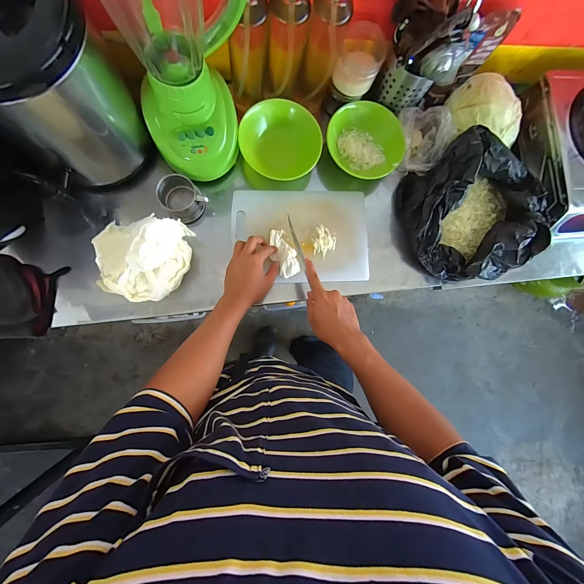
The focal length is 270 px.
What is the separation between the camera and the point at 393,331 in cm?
144.8

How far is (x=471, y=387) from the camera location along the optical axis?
1.442 metres

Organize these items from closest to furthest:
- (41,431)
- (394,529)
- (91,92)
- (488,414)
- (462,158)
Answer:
(394,529) → (91,92) → (462,158) → (41,431) → (488,414)

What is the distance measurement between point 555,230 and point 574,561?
656mm

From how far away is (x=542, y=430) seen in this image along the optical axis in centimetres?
146.1

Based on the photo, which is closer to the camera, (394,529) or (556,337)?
(394,529)

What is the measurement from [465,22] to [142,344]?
4.876 ft

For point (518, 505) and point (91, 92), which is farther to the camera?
point (91, 92)

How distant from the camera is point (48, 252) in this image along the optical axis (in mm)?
550

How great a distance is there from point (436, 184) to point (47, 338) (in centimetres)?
159.8

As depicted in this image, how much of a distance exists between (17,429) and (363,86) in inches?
73.58

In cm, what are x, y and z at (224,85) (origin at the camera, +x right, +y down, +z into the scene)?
(-12.9, -39.3, 51.8)

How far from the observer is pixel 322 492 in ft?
0.713

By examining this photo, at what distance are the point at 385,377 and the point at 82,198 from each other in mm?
674

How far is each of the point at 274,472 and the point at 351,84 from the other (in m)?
0.673

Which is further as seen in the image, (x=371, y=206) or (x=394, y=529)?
(x=371, y=206)

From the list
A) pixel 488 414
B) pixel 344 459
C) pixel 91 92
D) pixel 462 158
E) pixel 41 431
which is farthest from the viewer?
pixel 488 414

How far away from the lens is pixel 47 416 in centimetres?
123.5

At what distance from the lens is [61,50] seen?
1.068 feet

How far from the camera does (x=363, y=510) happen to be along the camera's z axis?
0.204 metres

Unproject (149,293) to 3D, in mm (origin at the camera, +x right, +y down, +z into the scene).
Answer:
(-266, 2, 508)

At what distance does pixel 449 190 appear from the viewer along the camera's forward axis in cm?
56.8

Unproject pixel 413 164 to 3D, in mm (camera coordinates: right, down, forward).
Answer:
(275, -290, 619)
